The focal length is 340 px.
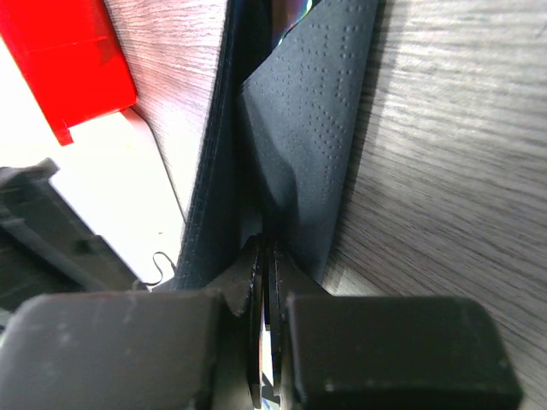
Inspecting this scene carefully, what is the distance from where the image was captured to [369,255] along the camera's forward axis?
105 millimetres

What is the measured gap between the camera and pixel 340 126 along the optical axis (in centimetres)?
8.5

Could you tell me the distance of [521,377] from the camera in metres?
0.075

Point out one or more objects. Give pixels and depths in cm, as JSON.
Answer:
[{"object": "napkin", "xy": [316, 128], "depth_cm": 9.1}]

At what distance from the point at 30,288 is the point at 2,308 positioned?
0.41 inches

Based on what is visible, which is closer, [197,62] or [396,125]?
[396,125]

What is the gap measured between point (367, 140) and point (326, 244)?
44 mm

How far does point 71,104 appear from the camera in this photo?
27.0cm

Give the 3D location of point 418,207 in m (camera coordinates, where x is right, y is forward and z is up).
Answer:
(0.034, 0.080, -0.001)

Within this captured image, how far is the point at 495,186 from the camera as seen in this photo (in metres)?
0.062

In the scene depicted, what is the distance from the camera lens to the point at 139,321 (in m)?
0.033

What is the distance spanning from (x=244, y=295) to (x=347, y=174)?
45mm

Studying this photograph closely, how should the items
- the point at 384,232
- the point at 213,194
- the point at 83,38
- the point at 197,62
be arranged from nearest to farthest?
the point at 384,232
the point at 213,194
the point at 197,62
the point at 83,38

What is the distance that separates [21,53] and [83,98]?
48 mm

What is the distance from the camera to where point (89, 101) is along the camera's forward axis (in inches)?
11.01

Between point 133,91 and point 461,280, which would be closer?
point 461,280

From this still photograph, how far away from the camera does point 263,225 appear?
0.457 ft

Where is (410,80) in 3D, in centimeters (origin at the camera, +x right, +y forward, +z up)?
(2.7, 6.7, 2.5)
